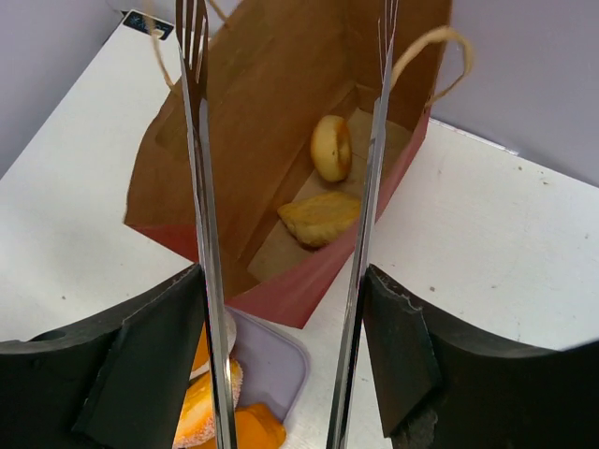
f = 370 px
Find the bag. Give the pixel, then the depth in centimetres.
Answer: 262,94, 35.3 cm
